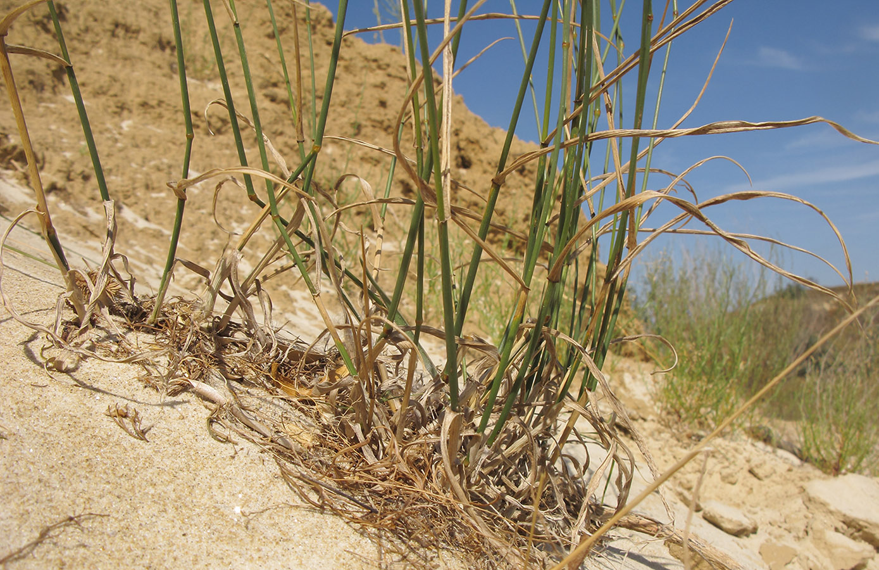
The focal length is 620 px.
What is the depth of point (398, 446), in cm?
47.1
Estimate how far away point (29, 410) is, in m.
0.439
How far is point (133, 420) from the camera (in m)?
0.455
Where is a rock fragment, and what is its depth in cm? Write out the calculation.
Position in the image: (728, 518)
Opposite edges: (702, 506), (756, 531)
Span in the image = √((756 − 702)² + (531 − 506)²) = 60 px
Actual span ≈ 9.0 cm
Distance from the camera = focal length × actual span / span in the image = 620 × 9.0 / 60 = 93.0 cm
